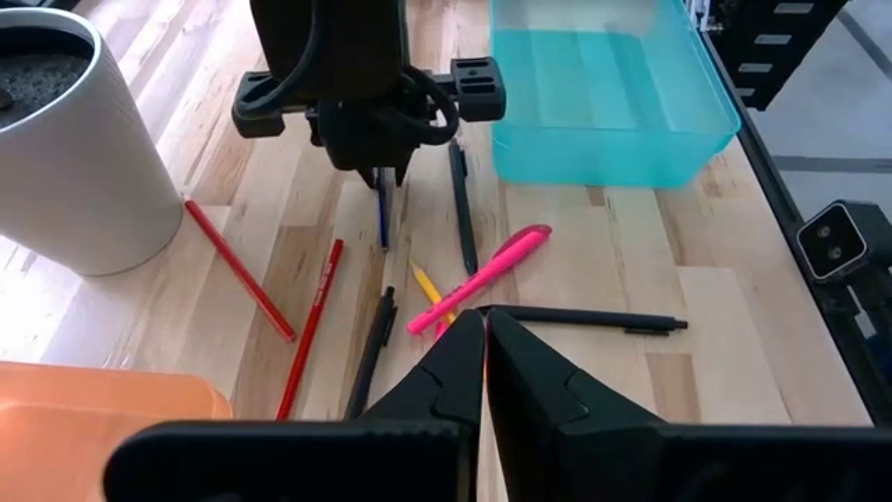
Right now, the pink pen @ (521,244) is 23.3 cm from the gripper tips.
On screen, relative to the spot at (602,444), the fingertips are higher.
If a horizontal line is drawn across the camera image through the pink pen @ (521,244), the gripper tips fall below it.
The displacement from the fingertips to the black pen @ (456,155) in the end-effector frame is 0.5 cm to the left, 0.2 cm up and 30.6 cm forward.
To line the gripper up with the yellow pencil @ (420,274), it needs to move 3.2 cm to the left.
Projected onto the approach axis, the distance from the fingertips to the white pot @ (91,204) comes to 17.4 cm.
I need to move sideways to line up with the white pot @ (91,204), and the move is 23.3 cm to the left.
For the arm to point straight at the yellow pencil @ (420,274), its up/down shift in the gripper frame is 7.1 cm down.
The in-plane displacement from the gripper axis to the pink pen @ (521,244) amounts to 4.3 cm to the right and 5.3 cm down.
